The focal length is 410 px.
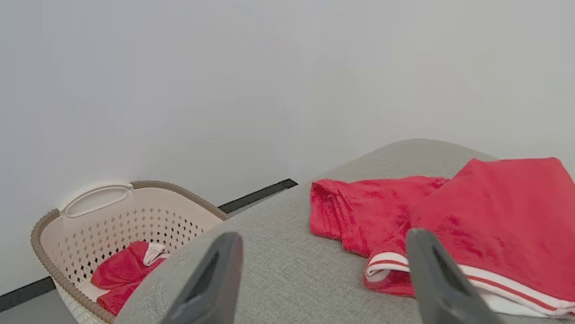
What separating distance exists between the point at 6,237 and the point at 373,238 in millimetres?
671

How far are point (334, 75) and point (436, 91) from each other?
0.761 ft

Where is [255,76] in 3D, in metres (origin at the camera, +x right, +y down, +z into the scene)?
(-0.066, -0.174, 0.874)

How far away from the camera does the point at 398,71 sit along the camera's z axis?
0.78m

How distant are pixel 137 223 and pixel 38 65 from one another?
1.125 feet

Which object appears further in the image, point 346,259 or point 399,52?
point 399,52

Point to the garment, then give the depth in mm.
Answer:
(505, 235), 296 mm

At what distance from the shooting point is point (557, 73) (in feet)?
1.96

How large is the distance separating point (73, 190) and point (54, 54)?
0.24 metres

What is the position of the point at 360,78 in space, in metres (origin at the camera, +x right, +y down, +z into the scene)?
(0.150, -0.170, 0.847)

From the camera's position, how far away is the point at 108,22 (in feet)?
2.16

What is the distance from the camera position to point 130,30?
0.68 meters

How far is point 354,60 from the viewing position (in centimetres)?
84.2

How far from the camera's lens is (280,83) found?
927 millimetres

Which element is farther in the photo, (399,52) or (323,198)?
(399,52)

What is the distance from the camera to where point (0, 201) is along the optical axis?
0.69 metres

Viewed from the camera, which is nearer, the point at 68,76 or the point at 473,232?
the point at 473,232

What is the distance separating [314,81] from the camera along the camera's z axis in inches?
36.71
